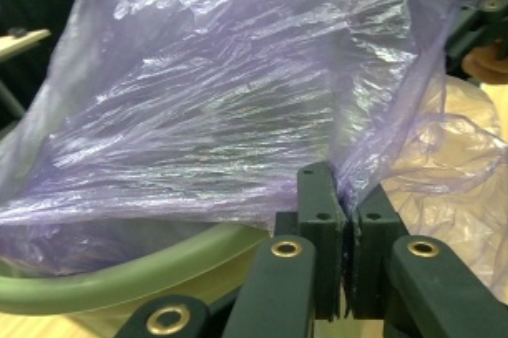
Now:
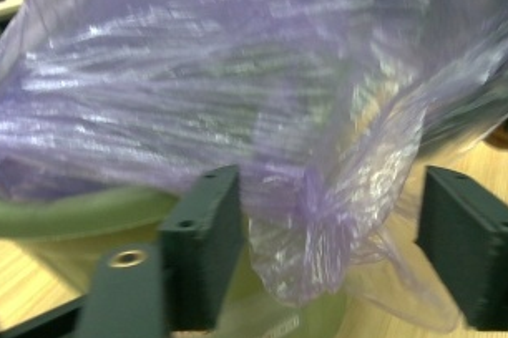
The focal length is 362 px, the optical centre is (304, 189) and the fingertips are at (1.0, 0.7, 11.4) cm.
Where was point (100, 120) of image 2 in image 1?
[126, 176]
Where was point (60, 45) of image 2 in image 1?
[75, 119]
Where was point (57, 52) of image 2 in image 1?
[74, 126]
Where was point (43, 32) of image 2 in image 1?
[62, 109]
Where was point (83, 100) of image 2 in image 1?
[108, 163]
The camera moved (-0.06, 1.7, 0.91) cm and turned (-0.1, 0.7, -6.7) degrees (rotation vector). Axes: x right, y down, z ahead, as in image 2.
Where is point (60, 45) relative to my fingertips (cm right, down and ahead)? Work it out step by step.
Same point in image 1: (75, 119)
Lens distortion: small
Without the rotation = (75, 119) rotated by (0.1, -0.7, 6.7) degrees = (79, 91)
Shift in y = 91 - 45 = 46 px
Pixels from centre = 91 - 189 = -98 px
Depth = (focal length · move down - pixels from centre · move ahead) / shift = (362 · 1.7 - (-98) · 0.91) / 46 = (615.4 - (-89.18)) / 46 = 704.58 / 46 = 15.3 cm
Right of the camera = (x - centre x) · depth / focal length = (60 - 304) · 15.3 / 362 = -10.3 cm
Down from the camera = (y - centre y) · depth / focal length = (45 - 189) · 15.3 / 362 = -6.1 cm
Offset = (right, down, depth) - fingertips = (-10.3, -6.1, 15.3) - (1.0, 0.7, 11.4) = (-11.3, -6.8, 3.9) cm
Between the fingers? no
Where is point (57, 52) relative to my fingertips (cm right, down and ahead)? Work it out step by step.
Same point in image 1: (74, 126)
Lens distortion: small
Without the rotation = (74, 126) rotated by (0.1, -0.7, 6.7) degrees = (77, 98)
Shift in y = 98 - 52 = 46 px
Pixels from centre = 98 - 189 = -91 px
Depth = (focal length · move down - pixels from centre · move ahead) / shift = (362 · 1.7 - (-91) · 0.91) / 46 = (615.4 - (-82.81)) / 46 = 698.21 / 46 = 15.2 cm
Right of the camera = (x - centre x) · depth / focal length = (57 - 304) · 15.2 / 362 = -10.4 cm
Down from the camera = (y - centre y) · depth / focal length = (52 - 189) · 15.2 / 362 = -5.8 cm
Offset = (right, down, depth) - fingertips = (-10.4, -5.8, 15.2) - (1.0, 0.7, 11.4) = (-11.4, -6.5, 3.8) cm
Between the fingers? no
